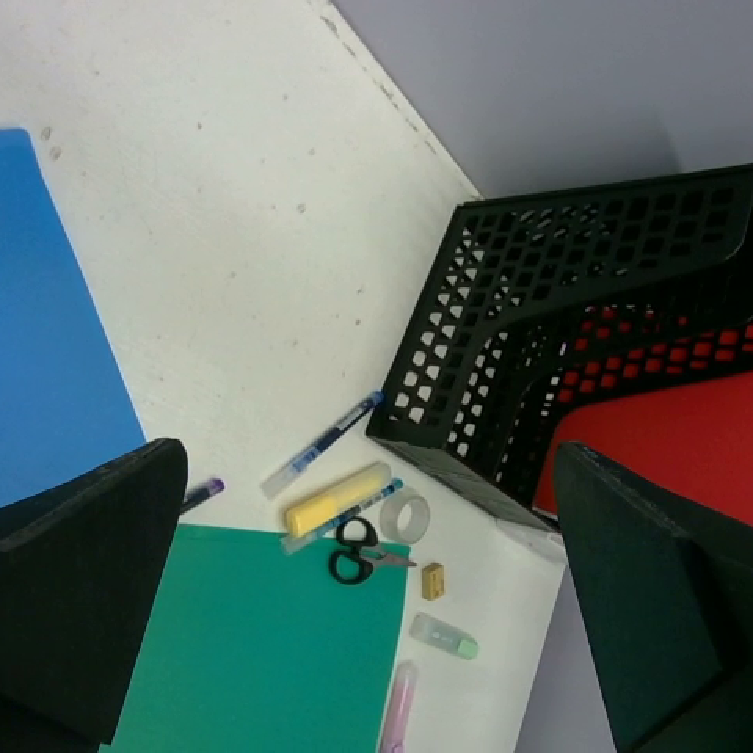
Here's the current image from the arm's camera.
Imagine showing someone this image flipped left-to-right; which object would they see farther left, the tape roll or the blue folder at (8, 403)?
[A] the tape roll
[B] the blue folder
A
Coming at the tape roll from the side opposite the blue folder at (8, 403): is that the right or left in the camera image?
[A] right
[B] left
A
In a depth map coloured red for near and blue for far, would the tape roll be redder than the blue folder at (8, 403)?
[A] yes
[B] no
B
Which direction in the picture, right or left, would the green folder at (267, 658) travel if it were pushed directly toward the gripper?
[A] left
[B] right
B
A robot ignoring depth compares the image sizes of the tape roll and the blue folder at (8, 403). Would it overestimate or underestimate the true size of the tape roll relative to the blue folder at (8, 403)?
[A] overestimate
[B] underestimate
B
